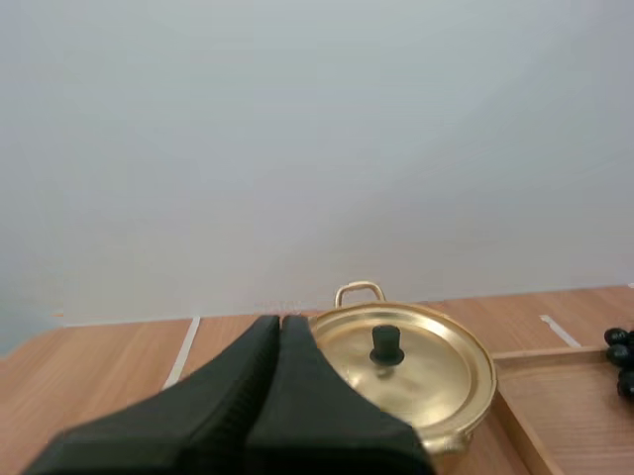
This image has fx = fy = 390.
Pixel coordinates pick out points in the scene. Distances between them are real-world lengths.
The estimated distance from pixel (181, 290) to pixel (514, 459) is 16.0 inches.
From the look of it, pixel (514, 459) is 11.9 inches from the camera.
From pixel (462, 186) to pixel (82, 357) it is 19.9 inches.
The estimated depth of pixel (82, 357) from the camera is 18.0 inches.
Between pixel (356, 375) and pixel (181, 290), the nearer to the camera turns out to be pixel (356, 375).
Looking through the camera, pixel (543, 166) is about 18.7 inches away.
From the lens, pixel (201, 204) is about 18.4 inches away.
